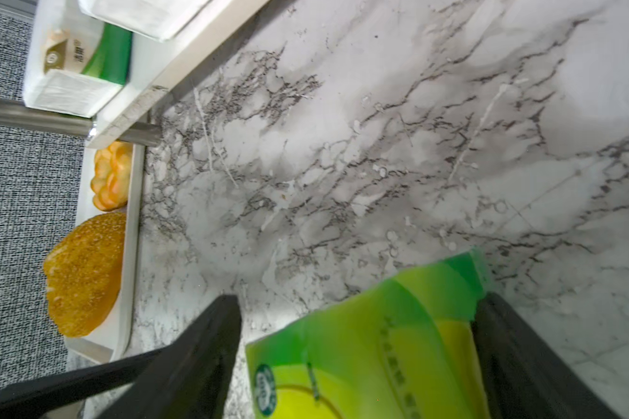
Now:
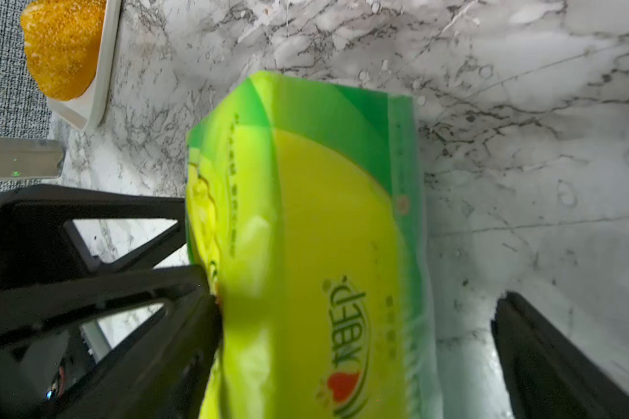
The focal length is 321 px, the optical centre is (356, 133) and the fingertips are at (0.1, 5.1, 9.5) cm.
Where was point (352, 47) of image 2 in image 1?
[372, 211]
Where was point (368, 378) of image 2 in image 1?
out of view
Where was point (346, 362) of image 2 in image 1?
out of view
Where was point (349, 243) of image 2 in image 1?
out of view
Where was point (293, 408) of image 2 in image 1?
out of view
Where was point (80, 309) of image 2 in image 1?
out of view
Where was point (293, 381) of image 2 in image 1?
out of view
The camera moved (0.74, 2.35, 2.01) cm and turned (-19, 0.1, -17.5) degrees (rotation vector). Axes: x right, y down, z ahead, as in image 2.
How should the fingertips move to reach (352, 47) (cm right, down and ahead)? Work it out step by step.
In image 1: (372, 211)
Lens distortion: small, but non-square pixels can throw off triangulation
Depth ≈ 17.0 cm
Right of the camera ≈ -0.2 cm
Down from the camera ≈ -4.2 cm
From the fingertips = (right, down, depth) - fingertips = (-0.2, -4.2, 17.0) - (0.1, 5.1, 9.5) = (-0.3, -9.3, 7.5) cm
Would the fingertips close on that exact spot? no
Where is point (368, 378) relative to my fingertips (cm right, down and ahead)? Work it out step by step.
In image 1: out of view, so can't triangulate
Depth ≈ 8.8 cm
Right of the camera ≈ 0.3 cm
Down from the camera ≈ 6.3 cm
From the fingertips = (right, down, depth) - fingertips = (0.3, 6.3, 8.8) - (0.1, 5.1, 9.5) = (0.2, 1.2, -0.7) cm
Would the fingertips close on that exact spot? yes
